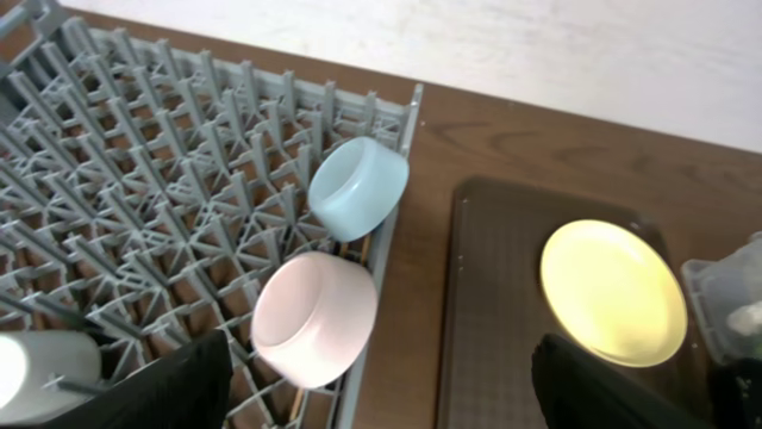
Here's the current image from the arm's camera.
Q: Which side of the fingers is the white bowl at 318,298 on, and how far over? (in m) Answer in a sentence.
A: The horizontal offset in the image from the tool tip to the white bowl at 318,298 is 0.050 metres left.
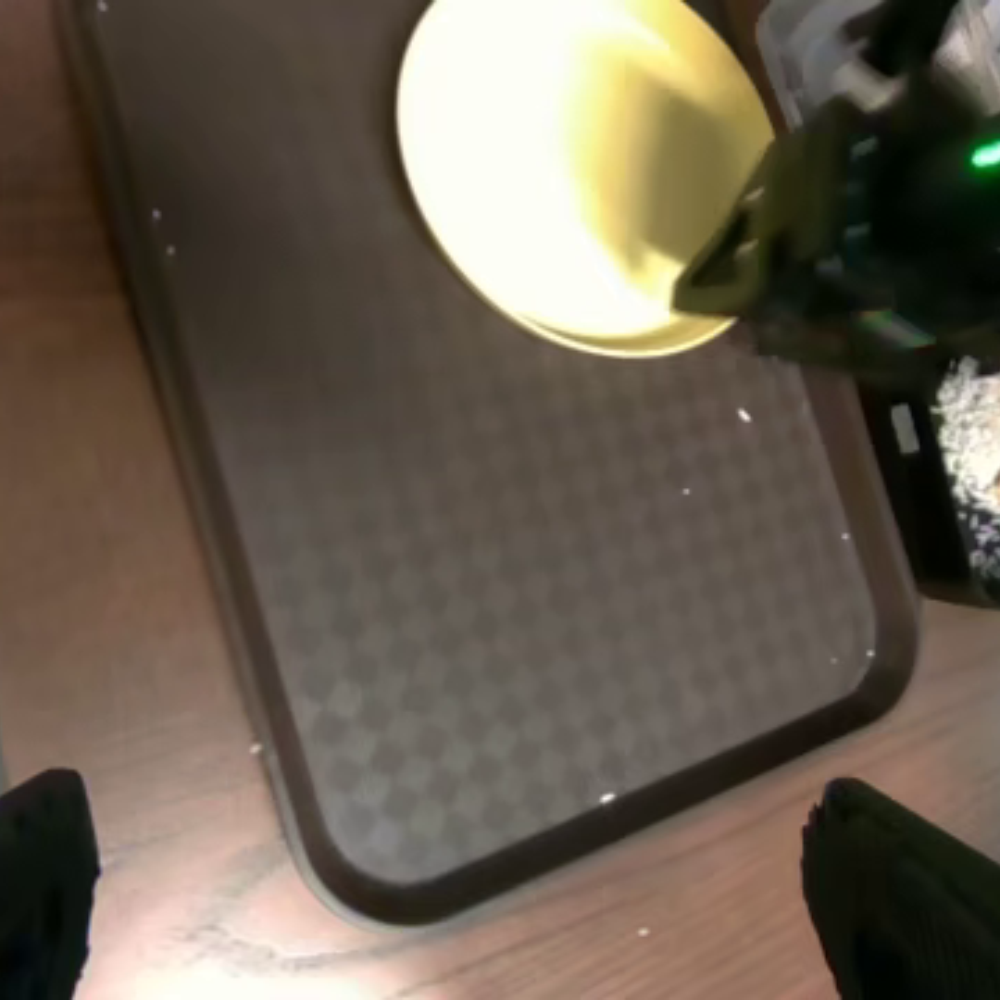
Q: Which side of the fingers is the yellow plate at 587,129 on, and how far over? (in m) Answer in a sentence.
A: The horizontal offset in the image from the tool tip to the yellow plate at 587,129 is 0.059 metres right.
